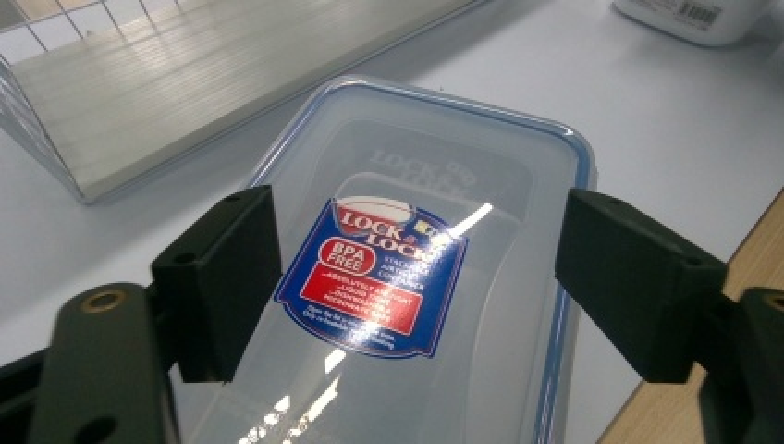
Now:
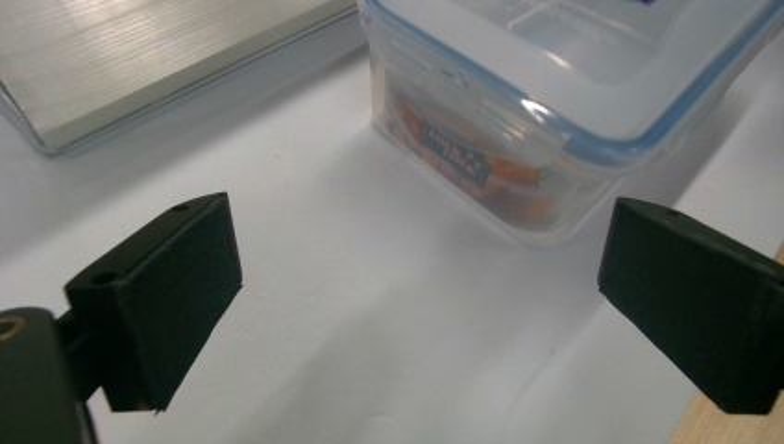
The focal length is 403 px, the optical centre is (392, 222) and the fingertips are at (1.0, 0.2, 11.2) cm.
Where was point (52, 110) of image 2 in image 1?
[91, 167]
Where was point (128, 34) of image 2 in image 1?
[154, 99]
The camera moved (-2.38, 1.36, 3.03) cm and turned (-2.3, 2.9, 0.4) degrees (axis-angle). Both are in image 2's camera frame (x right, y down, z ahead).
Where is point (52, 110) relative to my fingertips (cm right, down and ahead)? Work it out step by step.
Match in image 1: (91, 167)
Lens distortion: small
With the camera's turn undone = (91, 167) rotated by (2.3, -2.9, -0.4) degrees = (55, 150)
Disparity in y = 150 − 110 = 40 px
Pixels from centre = 150 − 222 = -72 px
Depth = (focal length × move down − pixels from centre × move ahead) / disparity = (403 × 1.36 − (-72) × 3.03) / 40 = (548.08 − (-218.16)) / 40 = 766.24 / 40 = 19.2 cm
Right of the camera ≈ -16.4 cm
Down from the camera ≈ -5.4 cm
From the fingertips = (right, down, depth) − fingertips = (-16.4, -5.4, 19.2) − (1.0, 0.2, 11.2) = (-17.4, -5.6, 8.0) cm
Between the fingers? no
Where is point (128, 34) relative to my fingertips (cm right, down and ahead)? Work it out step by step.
Match in image 1: (154, 99)
Lens distortion: small
With the camera's turn undone = (154, 99) rotated by (2.3, -2.9, -0.4) degrees = (121, 79)
Disparity in y = 79 − 34 = 45 px
Pixels from centre = 79 − 222 = -143 px
Depth = (focal length × move down − pixels from centre × move ahead) / disparity = (403 × 1.36 − (-143) × 3.03) / 45 = (548.08 − (-433.29)) / 45 = 981.37 / 45 = 21.8 cm
Right of the camera ≈ -14.4 cm
Down from the camera ≈ -10.3 cm
From the fingertips = (right, down, depth) − fingertips = (-14.4, -10.3, 21.8) − (1.0, 0.2, 11.2) = (-15.4, -10.5, 10.6) cm
Between the fingers? no
